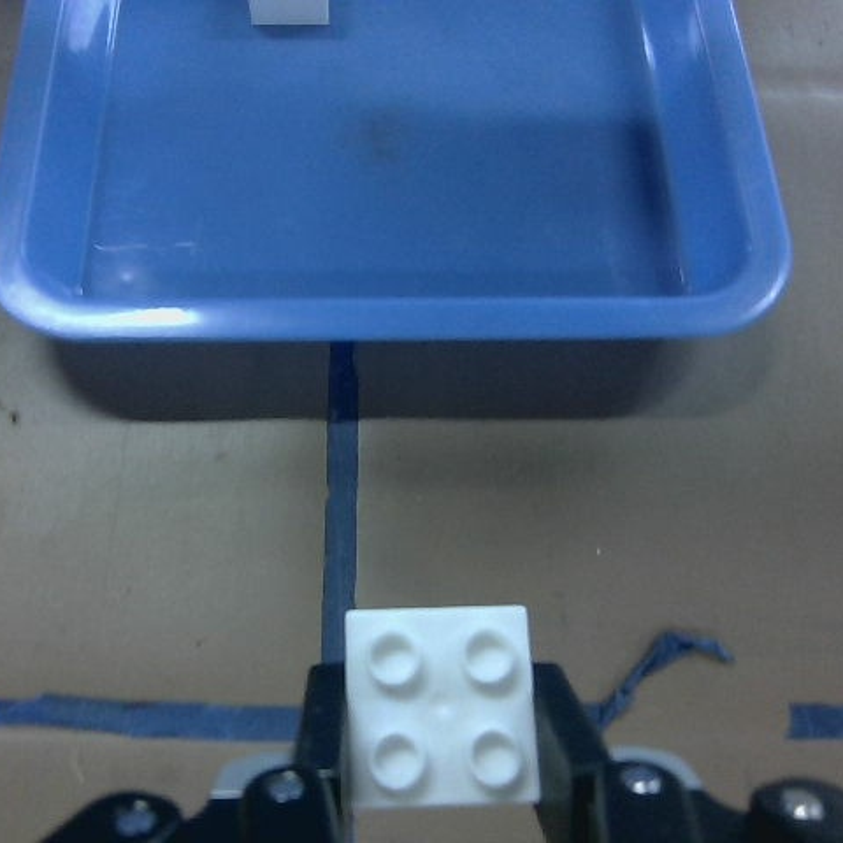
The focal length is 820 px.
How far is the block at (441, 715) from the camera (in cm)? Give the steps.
Physical size ≈ 3.2 cm
Endpoints: (438, 608), (444, 804)
Size in the image = √((444 - 438)² + (804 - 608)²) = 196 px
Depth = focal length × physical size / size in the image = 820 × 3.2 / 196 = 13.4 cm
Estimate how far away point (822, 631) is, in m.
0.253
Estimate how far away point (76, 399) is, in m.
0.276
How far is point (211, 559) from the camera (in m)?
0.257
